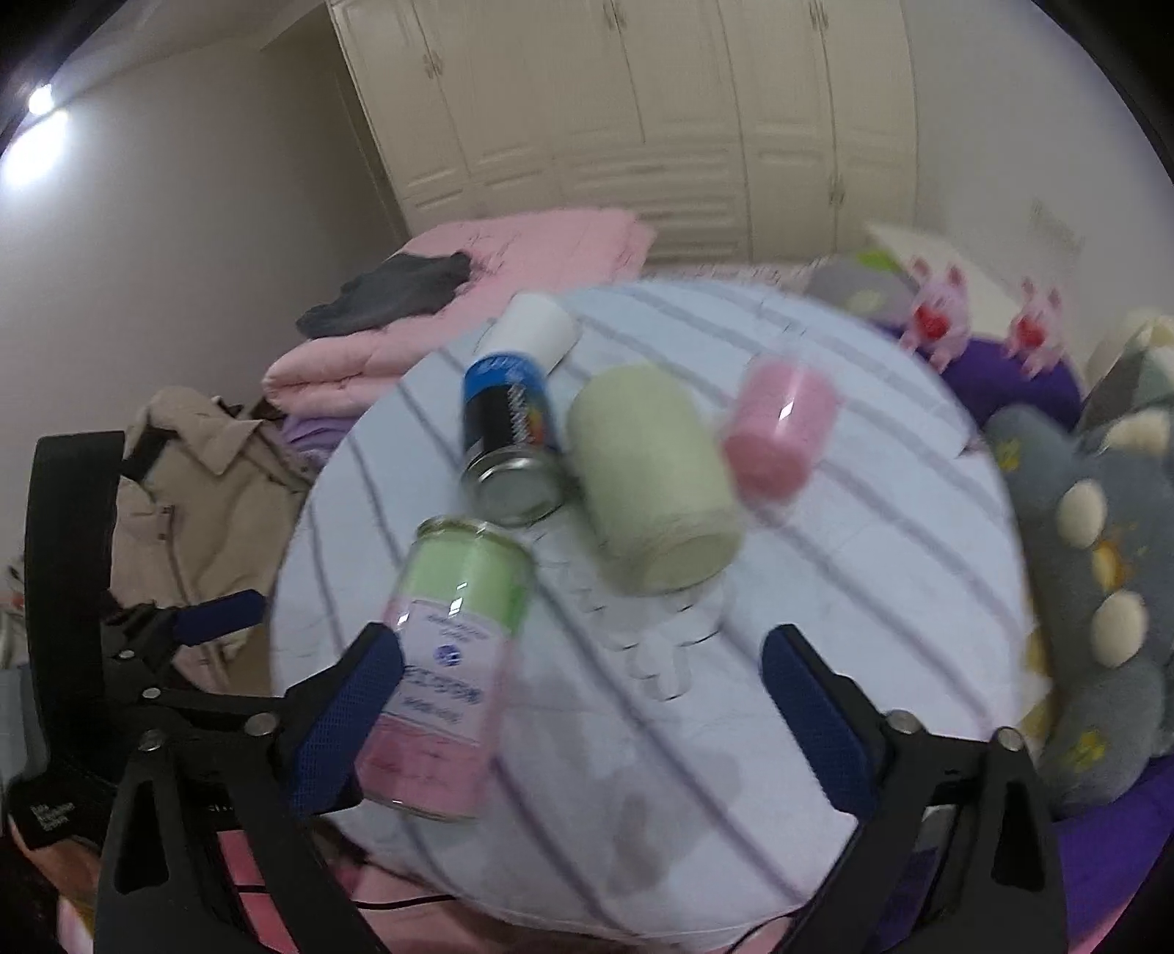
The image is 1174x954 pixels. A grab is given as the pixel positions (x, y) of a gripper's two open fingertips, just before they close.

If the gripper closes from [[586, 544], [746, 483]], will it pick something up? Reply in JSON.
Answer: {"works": true}

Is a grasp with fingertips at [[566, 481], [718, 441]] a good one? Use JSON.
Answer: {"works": true}

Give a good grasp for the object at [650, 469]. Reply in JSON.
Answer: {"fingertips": [[568, 491], [730, 453]]}

